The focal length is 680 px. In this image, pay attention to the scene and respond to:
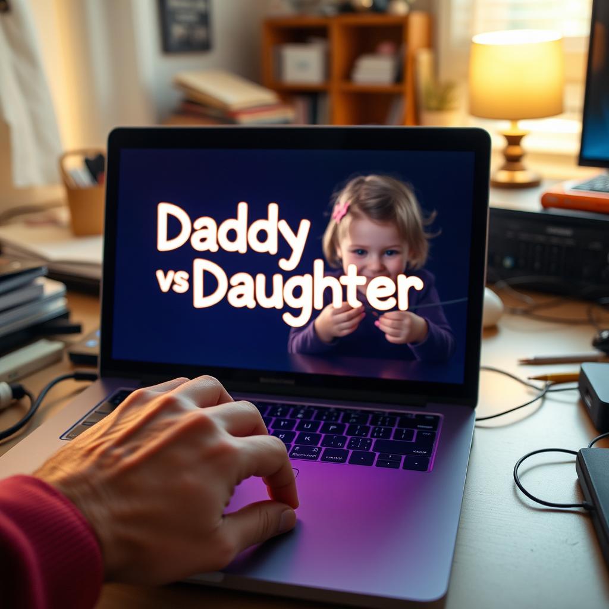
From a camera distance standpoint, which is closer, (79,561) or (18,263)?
(79,561)

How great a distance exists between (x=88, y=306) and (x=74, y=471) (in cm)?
68

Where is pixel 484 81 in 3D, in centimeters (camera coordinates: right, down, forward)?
(41, -51, 156)

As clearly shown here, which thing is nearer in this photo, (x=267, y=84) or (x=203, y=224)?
(x=203, y=224)

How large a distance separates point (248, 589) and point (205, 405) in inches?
6.0

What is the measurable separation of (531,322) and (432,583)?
629mm

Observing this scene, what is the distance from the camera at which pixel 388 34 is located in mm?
2338

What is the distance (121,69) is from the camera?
2104mm

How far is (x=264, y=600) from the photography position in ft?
1.68

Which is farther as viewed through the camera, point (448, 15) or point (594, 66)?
point (448, 15)

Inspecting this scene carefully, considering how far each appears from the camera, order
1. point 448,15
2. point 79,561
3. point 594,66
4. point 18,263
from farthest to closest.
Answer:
point 448,15
point 594,66
point 18,263
point 79,561

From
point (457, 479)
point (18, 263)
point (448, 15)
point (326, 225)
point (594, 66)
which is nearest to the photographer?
point (457, 479)

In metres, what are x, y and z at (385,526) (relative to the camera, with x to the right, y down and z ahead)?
(0.06, 0.18, 0.55)

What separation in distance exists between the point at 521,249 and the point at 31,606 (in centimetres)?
93

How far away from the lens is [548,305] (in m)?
1.10

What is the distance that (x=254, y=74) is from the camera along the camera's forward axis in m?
2.56

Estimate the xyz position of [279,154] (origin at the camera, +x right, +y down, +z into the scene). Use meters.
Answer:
(-0.03, -0.17, 0.77)

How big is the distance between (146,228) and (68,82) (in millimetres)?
1417

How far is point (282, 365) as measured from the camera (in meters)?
0.77

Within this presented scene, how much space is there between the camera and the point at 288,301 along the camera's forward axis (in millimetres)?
772

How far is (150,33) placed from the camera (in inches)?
82.3

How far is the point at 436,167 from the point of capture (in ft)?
2.38

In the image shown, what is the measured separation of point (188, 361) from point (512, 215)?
62 centimetres
